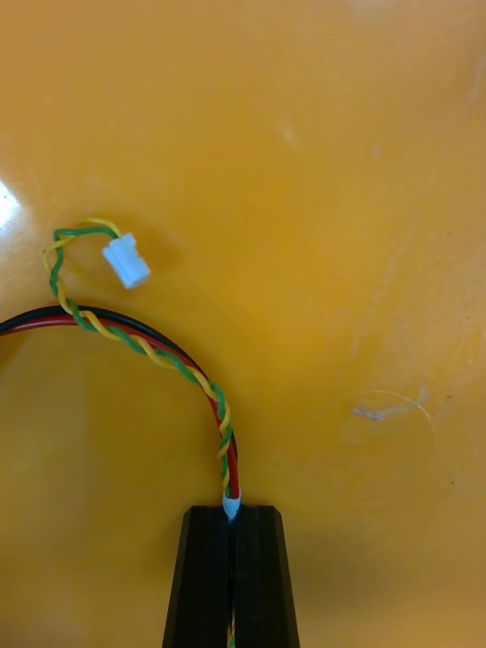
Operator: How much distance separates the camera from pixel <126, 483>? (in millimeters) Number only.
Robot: 95
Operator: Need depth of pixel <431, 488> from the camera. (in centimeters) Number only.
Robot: 9.3
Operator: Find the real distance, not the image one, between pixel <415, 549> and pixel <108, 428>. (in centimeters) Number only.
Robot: 8.2
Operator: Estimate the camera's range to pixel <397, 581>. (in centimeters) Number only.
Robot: 10.3
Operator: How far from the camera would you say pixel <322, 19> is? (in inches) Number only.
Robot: 2.5
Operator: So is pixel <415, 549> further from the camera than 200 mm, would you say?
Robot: No
